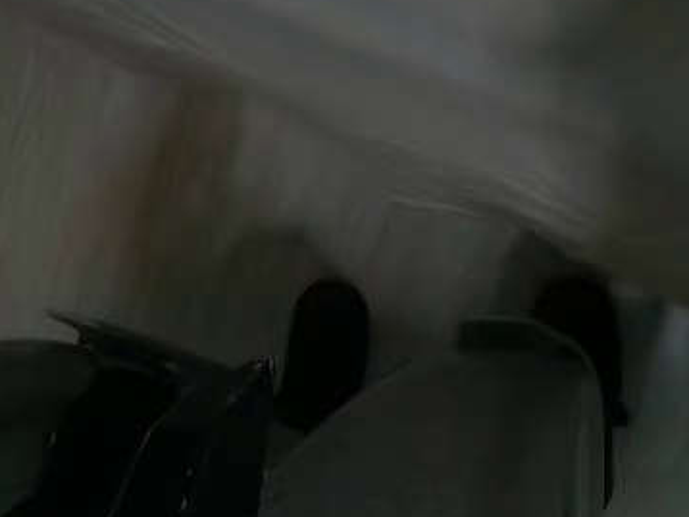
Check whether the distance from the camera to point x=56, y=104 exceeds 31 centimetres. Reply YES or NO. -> YES
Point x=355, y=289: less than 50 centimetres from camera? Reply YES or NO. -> NO
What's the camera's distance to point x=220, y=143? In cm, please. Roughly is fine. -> 68 centimetres.
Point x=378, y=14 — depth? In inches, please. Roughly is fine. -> Depth: 7 inches.
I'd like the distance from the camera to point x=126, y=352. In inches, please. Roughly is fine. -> Point x=126, y=352 sits about 15 inches away.
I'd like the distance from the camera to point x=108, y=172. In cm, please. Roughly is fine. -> Around 72 centimetres.
